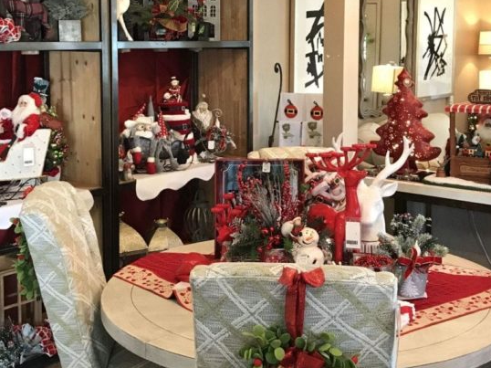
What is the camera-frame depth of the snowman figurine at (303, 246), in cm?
200.2
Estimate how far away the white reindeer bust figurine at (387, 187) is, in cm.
211.7
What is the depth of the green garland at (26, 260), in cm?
207.6
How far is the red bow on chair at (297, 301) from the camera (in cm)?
140.6
